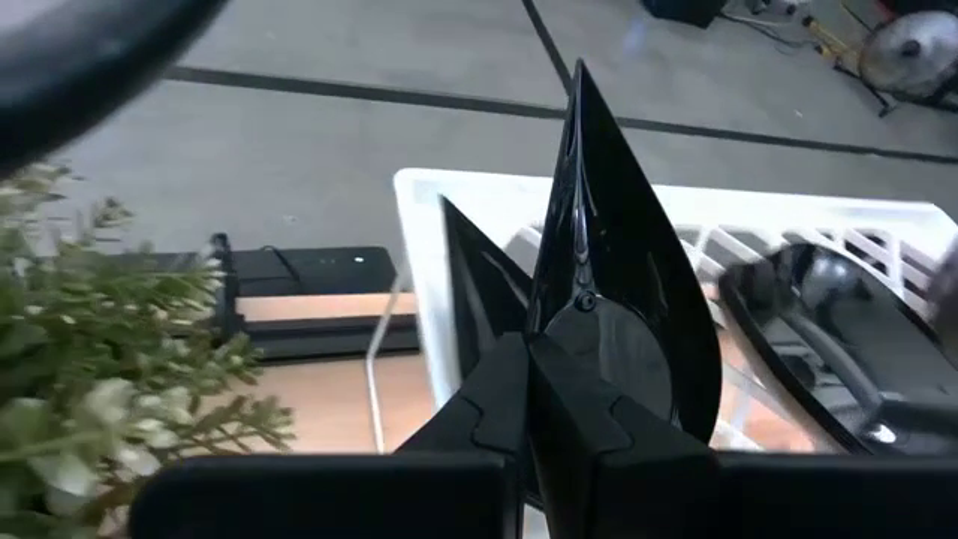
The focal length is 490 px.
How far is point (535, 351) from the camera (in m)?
0.10
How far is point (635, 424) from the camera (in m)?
0.07
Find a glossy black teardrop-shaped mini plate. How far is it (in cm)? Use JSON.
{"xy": [617, 304], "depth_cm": 12.2}
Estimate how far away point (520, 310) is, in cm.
15.5
